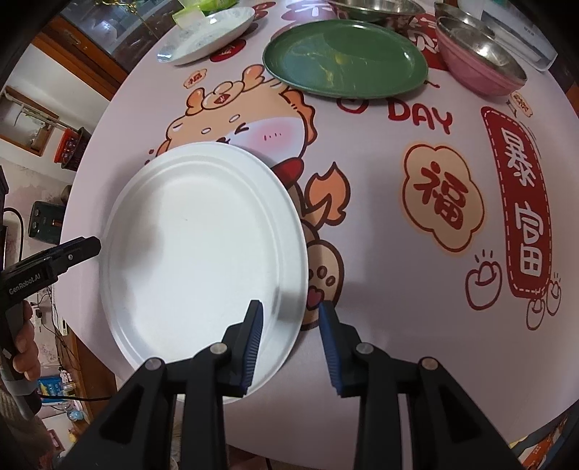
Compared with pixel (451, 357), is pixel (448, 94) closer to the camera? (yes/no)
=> no
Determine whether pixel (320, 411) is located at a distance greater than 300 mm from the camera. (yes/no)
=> no
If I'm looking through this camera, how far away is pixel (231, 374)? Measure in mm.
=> ~66 mm
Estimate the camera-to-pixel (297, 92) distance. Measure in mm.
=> ~175 mm
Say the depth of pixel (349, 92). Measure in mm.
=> ~161 mm
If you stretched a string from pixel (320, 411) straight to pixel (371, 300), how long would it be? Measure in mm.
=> ~97 mm
